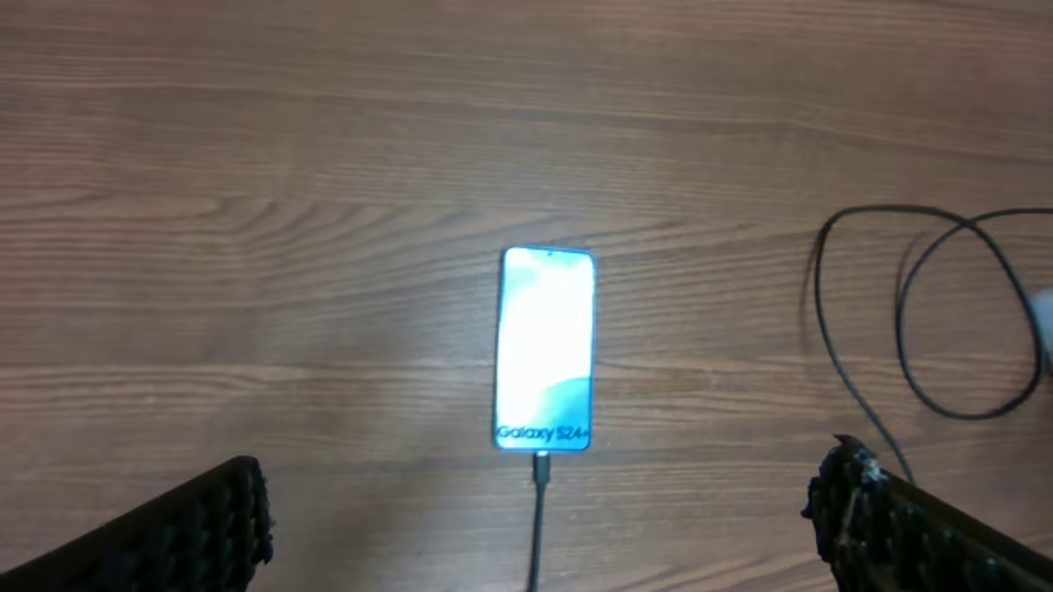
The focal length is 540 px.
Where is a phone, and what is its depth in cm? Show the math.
Position in the image: (547, 318)
Edge pixels: (541, 450), (549, 246)
Size in the image = sqrt((549 - 541)^2 + (450 - 246)^2) = 204 px
Real size: about 15.8 cm
Depth = focal length * real size / size in the image = 540 * 15.8 / 204 = 41.8 cm
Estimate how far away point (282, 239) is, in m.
0.399
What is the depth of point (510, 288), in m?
0.419
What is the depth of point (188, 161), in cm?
39.4
